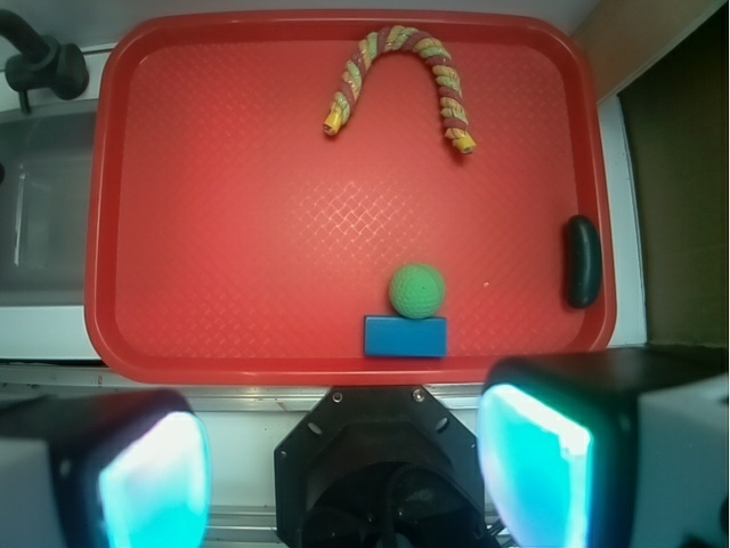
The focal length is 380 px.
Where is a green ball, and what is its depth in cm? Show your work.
Position in the image: (416, 290)
Opposite edges: (389, 291), (445, 291)
Apparent size = 445 - 389 = 56 px
Real size: about 4.2 cm
Depth = focal length * real size / apparent size = 380 * 4.2 / 56 = 28.5 cm
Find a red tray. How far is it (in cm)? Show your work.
Position in the image: (228, 228)
Opposite edges: (90, 198), (606, 198)
Apparent size = 606 - 90 = 516 px
Real size: about 41.7 cm
Depth = focal length * real size / apparent size = 380 * 41.7 / 516 = 30.7 cm
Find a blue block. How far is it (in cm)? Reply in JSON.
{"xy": [405, 337], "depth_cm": 28.4}
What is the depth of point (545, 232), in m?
0.302
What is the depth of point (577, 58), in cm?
30.5
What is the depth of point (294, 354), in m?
0.293
